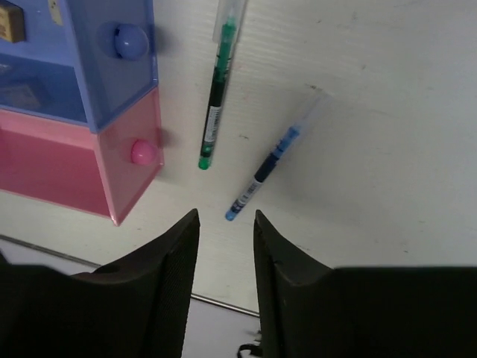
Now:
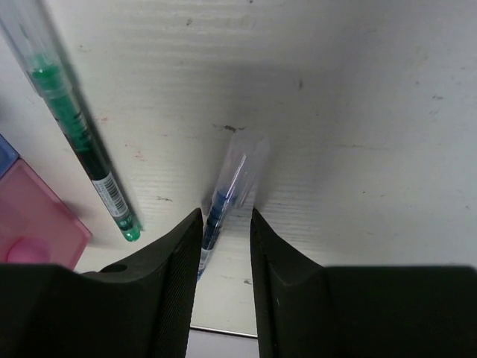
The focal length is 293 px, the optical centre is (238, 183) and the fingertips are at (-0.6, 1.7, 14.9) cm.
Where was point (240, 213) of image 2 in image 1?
[292, 156]
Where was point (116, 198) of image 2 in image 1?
[215, 126]
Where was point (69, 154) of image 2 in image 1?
[197, 88]
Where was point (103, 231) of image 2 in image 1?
[176, 163]
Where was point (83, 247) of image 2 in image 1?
[151, 179]
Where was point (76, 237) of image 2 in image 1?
[152, 166]
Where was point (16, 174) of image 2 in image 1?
[148, 98]
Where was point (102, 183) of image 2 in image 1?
[216, 110]
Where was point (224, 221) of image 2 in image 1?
[278, 161]
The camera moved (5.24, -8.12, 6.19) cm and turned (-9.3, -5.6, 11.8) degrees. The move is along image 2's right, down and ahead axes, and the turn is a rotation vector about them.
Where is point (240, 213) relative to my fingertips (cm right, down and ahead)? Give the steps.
In image 1: (292, 156)
Lens distortion: small
With the camera's turn undone = (292, 156) rotated by (9.3, 5.6, -11.8) degrees = (312, 92)
Shift in y = 92 - 213 = -121 px
Pixels from centre = 92 - 183 = -91 px
Depth = (focal length × move down - pixels from centre × move ahead) / shift = (293 × (-8.12) - (-91) × 6.19) / (-121) = (-2379.16 - (-563.29)) / (-121) = -1815.87 / (-121) = 15.0 cm
Right of the camera = (x - centre x) × depth / focal length = (240 - 238) × 15.0 / 293 = 0.1 cm
Down from the camera = (y - centre y) × depth / focal length = (213 - 183) × 15.0 / 293 = 1.5 cm
From the fingertips = (right, down, depth) - fingertips = (0.1, 1.5, 15.0) - (-0.6, 1.7, 14.9) = (0.7, -0.2, 0.1) cm
Between the fingers? yes
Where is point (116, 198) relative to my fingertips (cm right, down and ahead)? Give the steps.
In image 1: (215, 126)
Lens distortion: small
With the camera's turn undone = (215, 126) rotated by (9.3, 5.6, -11.8) degrees = (227, 79)
Shift in y = 79 - 198 = -119 px
Pixels from centre = 79 - 183 = -104 px
Depth = (focal length × move down - pixels from centre × move ahead) / shift = (293 × (-8.12) - (-104) × 6.19) / (-119) = (-2379.16 - (-643.76)) / (-119) = -1735.4 / (-119) = 14.6 cm
Right of the camera = (x - centre x) × depth / focal length = (116 - 238) × 14.6 / 293 = -6.1 cm
Down from the camera = (y - centre y) × depth / focal length = (198 - 183) × 14.6 / 293 = 0.7 cm
From the fingertips = (right, down, depth) - fingertips = (-6.1, 0.7, 14.6) - (-0.6, 1.7, 14.9) = (-5.5, -1.0, -0.3) cm
Between the fingers? no
